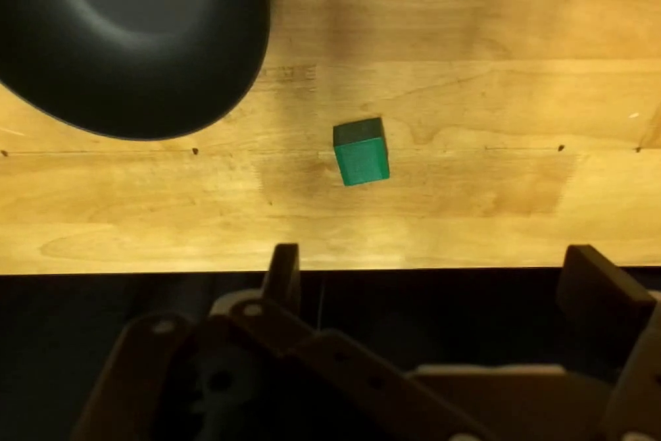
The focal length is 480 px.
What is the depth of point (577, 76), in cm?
36.3
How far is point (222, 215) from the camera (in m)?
0.456
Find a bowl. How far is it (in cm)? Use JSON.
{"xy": [120, 76], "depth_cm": 32.2}
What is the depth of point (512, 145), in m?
0.407
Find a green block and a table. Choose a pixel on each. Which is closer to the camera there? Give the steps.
Green block: pixel (362, 155), depth ≈ 37.6 cm
Table: pixel (462, 223), depth ≈ 46.7 cm
Depths: 37.6 < 46.7
Closer: green block
